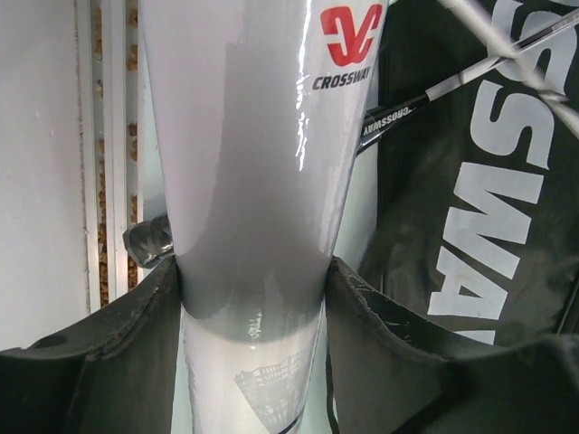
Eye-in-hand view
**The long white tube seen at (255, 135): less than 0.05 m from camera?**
No.

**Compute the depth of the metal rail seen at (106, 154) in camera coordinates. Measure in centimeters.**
~28.9 cm.

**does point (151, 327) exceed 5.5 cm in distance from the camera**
Yes.

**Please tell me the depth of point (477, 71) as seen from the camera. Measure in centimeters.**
~22.6 cm.

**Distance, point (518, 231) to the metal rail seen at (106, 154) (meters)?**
~0.291 m.

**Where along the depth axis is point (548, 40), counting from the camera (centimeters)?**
~22.0 cm.

